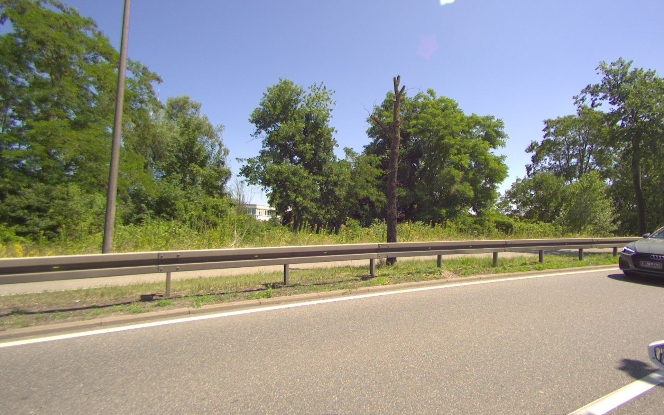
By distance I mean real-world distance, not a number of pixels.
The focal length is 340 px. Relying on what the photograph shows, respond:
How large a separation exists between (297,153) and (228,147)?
9249mm

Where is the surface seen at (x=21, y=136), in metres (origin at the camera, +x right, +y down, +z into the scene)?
(-13.58, -3.05, 14.76)

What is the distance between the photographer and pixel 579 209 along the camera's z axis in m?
23.9

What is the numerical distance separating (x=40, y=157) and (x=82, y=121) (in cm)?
266

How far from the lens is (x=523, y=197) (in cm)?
3323

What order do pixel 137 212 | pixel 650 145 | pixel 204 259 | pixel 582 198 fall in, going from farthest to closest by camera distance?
pixel 582 198
pixel 137 212
pixel 650 145
pixel 204 259

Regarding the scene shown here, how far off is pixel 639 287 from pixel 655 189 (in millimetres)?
21858

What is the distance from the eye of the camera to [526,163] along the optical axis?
40578 mm

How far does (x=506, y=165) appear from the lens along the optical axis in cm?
2825

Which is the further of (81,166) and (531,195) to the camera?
(531,195)

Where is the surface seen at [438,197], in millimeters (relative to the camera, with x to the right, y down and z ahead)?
(7487, -834, 24512)

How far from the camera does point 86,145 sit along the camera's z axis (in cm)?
1455

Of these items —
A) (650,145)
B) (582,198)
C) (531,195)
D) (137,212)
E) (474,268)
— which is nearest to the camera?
(474,268)

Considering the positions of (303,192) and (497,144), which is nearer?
(303,192)

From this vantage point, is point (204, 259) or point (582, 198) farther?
point (582, 198)

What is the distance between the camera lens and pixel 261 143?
2264cm

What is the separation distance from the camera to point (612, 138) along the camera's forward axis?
1375 cm

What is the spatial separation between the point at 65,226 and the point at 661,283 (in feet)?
57.8

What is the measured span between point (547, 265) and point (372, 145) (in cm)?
2080

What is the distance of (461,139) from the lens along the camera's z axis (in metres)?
24.5

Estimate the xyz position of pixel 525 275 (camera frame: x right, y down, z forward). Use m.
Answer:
(4.41, 1.47, 7.87)

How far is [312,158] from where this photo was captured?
856 inches

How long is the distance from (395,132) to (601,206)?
883 inches
